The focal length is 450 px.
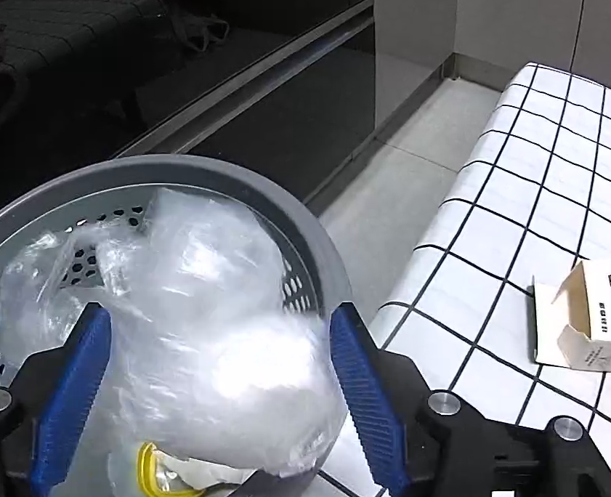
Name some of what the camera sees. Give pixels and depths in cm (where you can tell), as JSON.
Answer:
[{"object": "crumpled clear plastic bag", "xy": [202, 318]}, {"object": "white checked tablecloth", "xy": [581, 180], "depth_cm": 29.0}]

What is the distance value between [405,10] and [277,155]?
45.2 cm

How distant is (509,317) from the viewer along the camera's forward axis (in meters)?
0.223

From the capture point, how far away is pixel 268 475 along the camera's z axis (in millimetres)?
154

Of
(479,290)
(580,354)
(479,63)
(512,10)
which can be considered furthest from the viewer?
(479,63)

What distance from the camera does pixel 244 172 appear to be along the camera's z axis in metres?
0.274

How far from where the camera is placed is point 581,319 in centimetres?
19.5

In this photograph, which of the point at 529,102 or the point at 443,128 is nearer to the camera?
the point at 529,102

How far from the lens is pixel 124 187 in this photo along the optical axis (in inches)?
11.74

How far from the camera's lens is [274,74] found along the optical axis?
1.855 ft

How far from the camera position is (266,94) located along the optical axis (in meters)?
0.568

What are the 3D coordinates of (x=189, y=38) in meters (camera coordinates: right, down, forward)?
(-0.115, -0.220, 0.420)

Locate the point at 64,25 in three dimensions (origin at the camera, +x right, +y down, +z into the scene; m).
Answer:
(-0.196, -0.187, 0.300)

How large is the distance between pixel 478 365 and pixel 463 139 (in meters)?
0.928

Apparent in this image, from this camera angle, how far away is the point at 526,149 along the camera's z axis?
0.314m

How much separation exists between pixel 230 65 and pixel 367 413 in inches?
18.74

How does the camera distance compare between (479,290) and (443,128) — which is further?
(443,128)

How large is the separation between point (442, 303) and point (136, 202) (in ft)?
0.720
